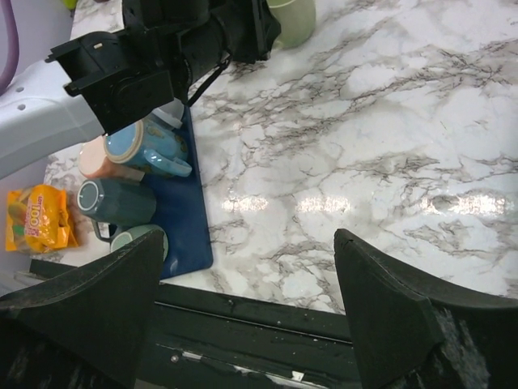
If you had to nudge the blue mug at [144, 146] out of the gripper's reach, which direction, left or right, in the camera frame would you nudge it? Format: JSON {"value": "left"}
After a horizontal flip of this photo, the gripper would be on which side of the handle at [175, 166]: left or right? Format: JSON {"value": "left"}
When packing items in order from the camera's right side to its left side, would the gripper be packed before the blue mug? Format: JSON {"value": "yes"}
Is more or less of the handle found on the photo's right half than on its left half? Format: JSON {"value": "less"}
